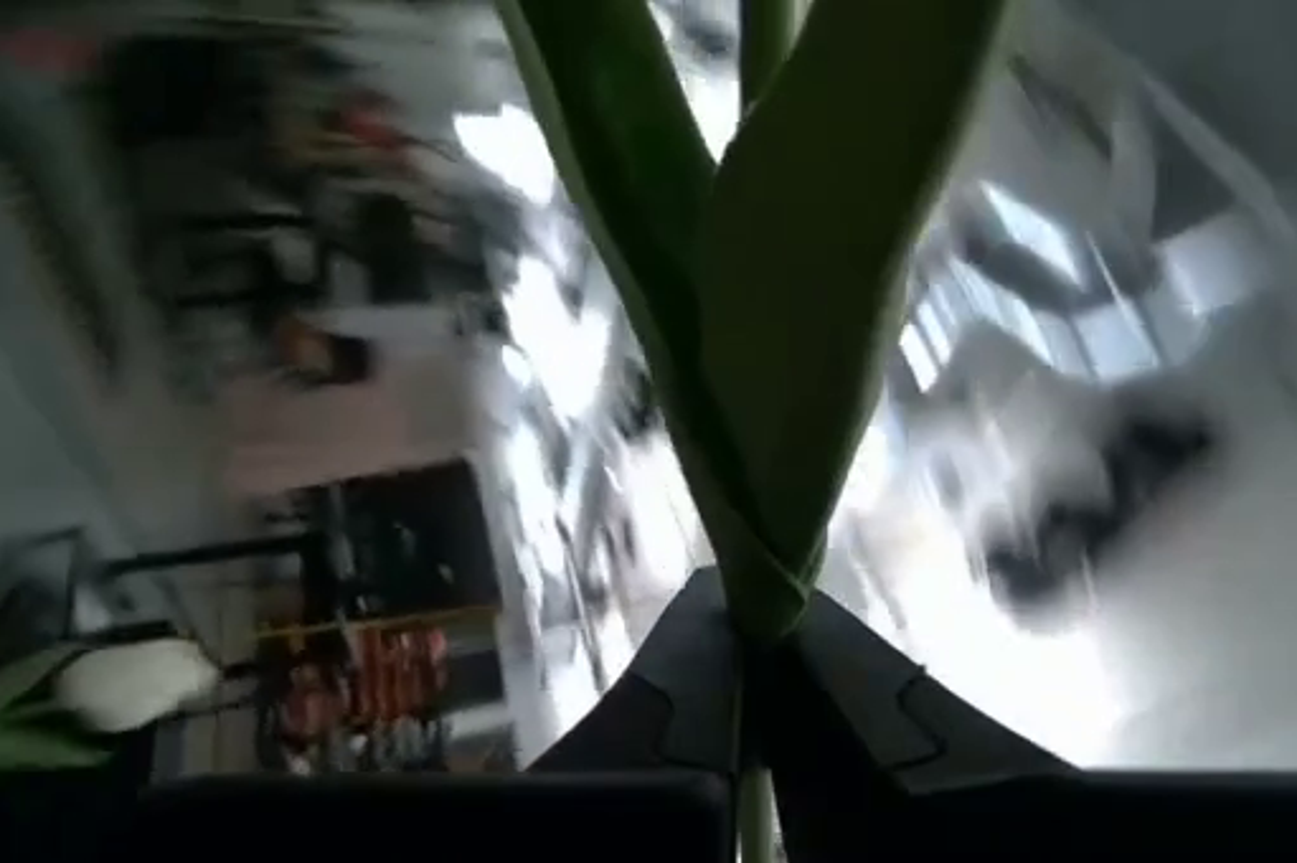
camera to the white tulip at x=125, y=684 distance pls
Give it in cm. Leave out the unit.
32.1
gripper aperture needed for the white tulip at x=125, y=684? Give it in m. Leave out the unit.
0.032
